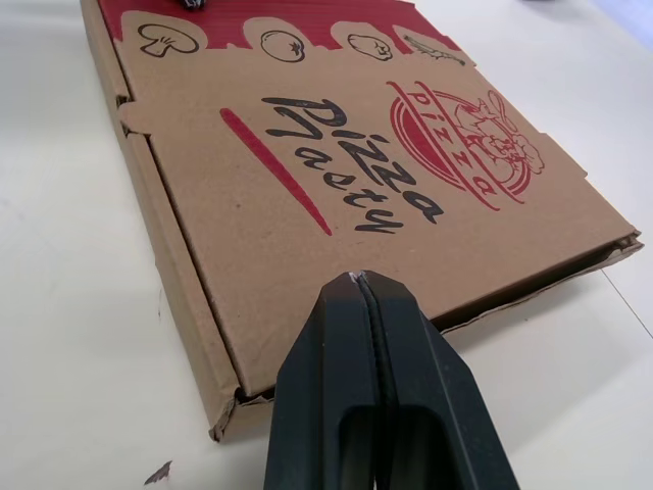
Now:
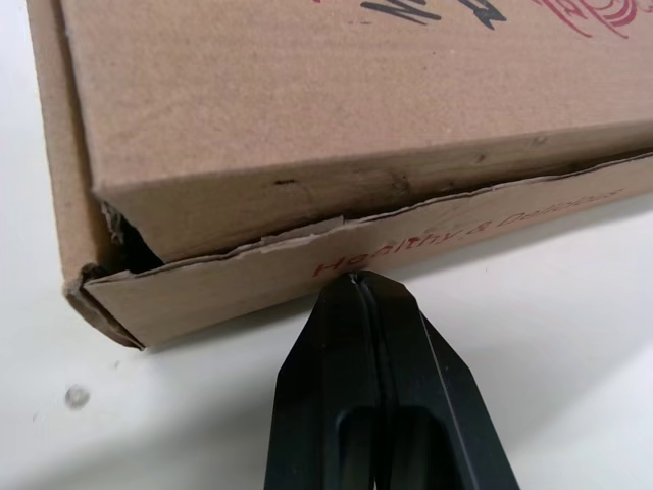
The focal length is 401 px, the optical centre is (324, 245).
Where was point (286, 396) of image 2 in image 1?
on the gripper
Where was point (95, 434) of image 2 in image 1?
out of view
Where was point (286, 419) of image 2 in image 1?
on the gripper
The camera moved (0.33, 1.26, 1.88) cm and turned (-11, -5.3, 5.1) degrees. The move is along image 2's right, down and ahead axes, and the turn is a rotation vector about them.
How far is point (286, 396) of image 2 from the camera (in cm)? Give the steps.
Match in image 1: it moves with the camera, so can't triangulate
Estimated depth ≈ 6.1 cm
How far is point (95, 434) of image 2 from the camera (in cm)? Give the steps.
Match in image 1: out of view, so can't triangulate
Estimated depth ≈ 9.1 cm
